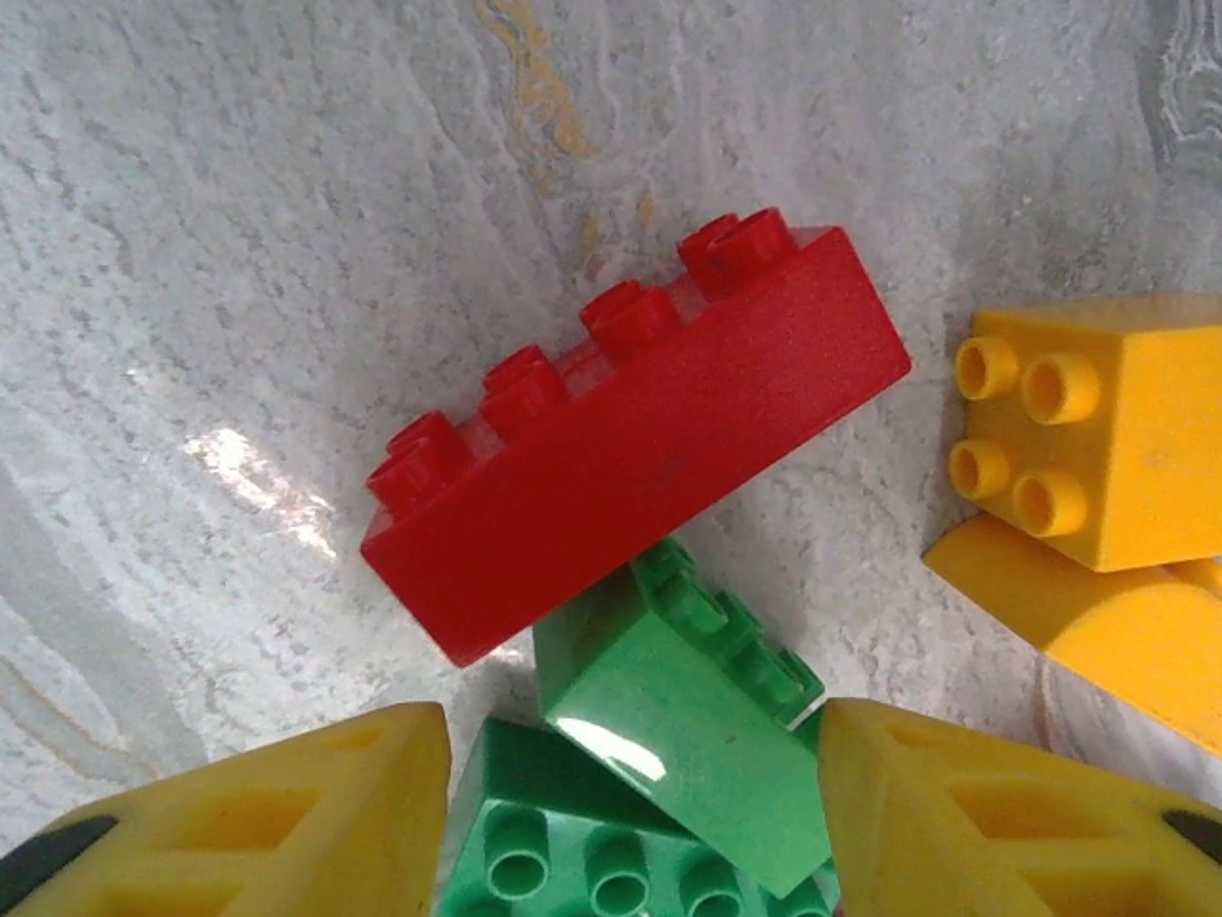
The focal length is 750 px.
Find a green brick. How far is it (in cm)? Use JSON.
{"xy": [659, 677], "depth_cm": 9.2}
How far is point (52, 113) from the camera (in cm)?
9.3
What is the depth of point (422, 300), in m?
0.106
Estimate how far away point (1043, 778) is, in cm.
6.9
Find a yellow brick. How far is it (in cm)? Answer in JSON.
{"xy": [1093, 447], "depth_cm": 9.5}
